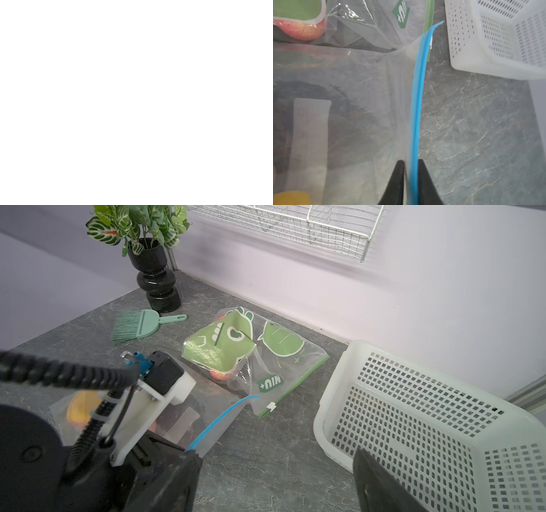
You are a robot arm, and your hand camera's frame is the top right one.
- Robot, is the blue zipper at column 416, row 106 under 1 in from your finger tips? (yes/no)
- no
